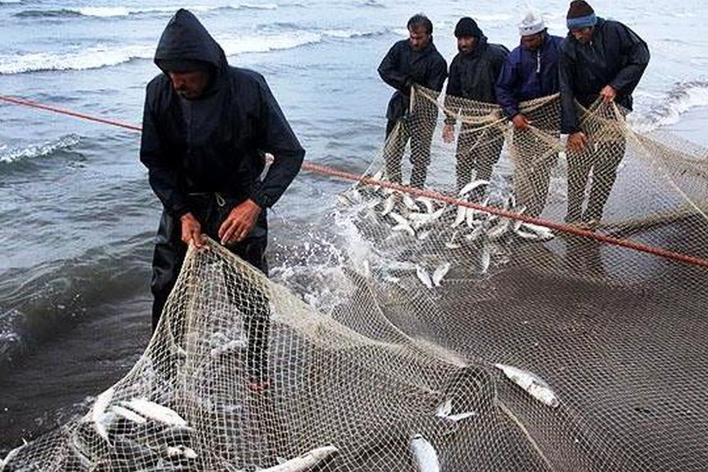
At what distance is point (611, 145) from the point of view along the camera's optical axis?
7.58 metres

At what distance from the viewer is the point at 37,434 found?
5244 mm

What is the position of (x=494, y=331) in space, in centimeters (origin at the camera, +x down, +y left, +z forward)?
(83, -122, 626)

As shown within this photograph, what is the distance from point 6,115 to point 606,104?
12.0 m

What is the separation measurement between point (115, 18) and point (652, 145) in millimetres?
27074

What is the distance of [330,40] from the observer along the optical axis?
2863 centimetres

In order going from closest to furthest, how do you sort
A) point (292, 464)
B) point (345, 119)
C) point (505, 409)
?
1. point (292, 464)
2. point (505, 409)
3. point (345, 119)

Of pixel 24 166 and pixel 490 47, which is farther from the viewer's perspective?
pixel 24 166

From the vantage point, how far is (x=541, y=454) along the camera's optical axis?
179 inches

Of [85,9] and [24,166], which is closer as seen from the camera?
[24,166]

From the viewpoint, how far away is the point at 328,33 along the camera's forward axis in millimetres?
30063

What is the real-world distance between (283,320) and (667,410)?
2779 mm

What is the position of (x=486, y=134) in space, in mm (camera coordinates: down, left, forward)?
(-1203, -1572, 8553)

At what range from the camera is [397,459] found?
436 centimetres

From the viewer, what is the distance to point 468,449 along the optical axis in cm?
454

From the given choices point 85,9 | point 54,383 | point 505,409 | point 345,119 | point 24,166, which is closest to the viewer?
point 505,409

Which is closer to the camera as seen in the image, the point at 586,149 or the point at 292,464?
the point at 292,464

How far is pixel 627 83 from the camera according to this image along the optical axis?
24.1 feet

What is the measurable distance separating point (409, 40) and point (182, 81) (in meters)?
5.43

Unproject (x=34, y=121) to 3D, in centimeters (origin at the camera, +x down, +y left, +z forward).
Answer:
(-227, 637, 1433)

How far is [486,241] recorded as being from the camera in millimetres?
7905

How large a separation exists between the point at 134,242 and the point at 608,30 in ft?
19.7

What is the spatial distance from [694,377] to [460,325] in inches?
75.2
